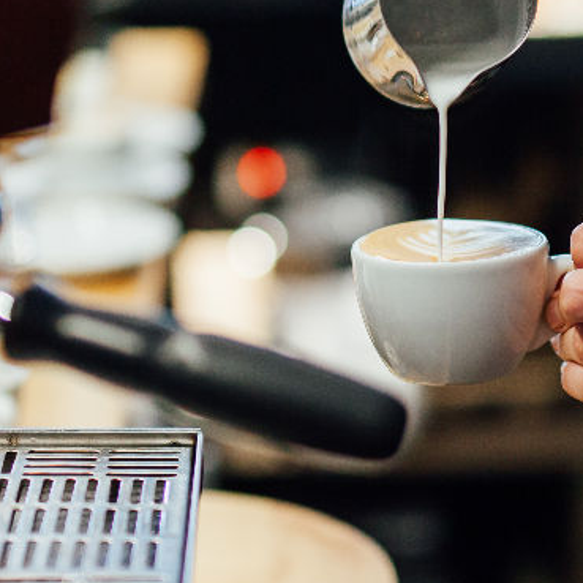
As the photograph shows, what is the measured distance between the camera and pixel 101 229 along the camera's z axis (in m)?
1.98

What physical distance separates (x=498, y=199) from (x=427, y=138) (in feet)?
0.62

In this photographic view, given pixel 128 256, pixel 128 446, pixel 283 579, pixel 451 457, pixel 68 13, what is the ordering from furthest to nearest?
1. pixel 451 457
2. pixel 128 256
3. pixel 283 579
4. pixel 128 446
5. pixel 68 13

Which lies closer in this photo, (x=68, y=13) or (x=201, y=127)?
(x=68, y=13)

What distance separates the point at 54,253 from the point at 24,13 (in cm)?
139

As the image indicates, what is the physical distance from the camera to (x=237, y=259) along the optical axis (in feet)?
8.22

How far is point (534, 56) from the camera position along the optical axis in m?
2.42

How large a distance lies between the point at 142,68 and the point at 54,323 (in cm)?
198

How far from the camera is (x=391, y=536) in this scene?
8.86 feet

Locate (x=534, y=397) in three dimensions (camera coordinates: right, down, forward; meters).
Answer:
(0.42, 0.18, 2.49)

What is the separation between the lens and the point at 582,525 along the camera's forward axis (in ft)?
8.23

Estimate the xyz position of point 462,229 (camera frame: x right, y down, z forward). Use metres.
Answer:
(0.11, -0.04, 0.96)

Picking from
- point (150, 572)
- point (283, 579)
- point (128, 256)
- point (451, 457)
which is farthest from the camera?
point (451, 457)

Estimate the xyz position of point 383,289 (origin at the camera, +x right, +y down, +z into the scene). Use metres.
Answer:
(0.06, 0.00, 0.88)

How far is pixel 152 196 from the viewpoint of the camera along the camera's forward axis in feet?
7.09

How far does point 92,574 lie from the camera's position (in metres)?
0.71

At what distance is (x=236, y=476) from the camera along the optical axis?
99.0 inches

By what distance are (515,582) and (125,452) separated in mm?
1972

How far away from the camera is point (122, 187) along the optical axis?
215 centimetres

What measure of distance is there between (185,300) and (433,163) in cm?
61

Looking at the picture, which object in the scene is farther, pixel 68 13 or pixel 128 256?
pixel 128 256

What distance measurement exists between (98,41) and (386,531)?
42.1 inches

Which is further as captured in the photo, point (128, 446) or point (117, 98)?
point (117, 98)
